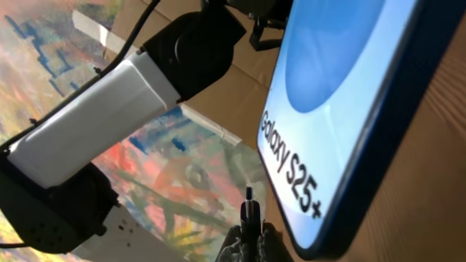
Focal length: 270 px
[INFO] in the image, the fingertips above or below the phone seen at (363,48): below
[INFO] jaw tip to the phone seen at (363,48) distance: 73 mm
